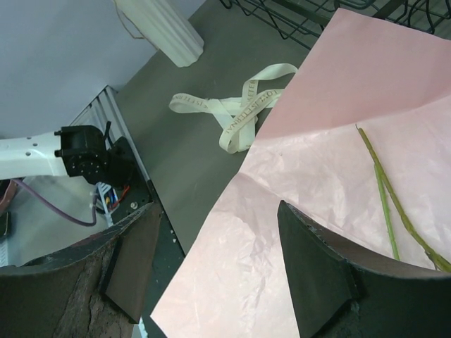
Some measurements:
Which lateral side of the fingertips, as seen in the photo, is the paper at [375, 72] on?
A) right
B) left
-> A)
Which way across the photo must the cream ribbon at [235, 114] be dragged so that it reaches the paper at [375, 72]? Choose right or left.
A) right
B) left
-> A)
The paper at [375, 72] doesn't move, so does the cream ribbon at [235, 114] have to travel farther from the camera or closer to the camera to get to it?
A) farther
B) closer
-> B)
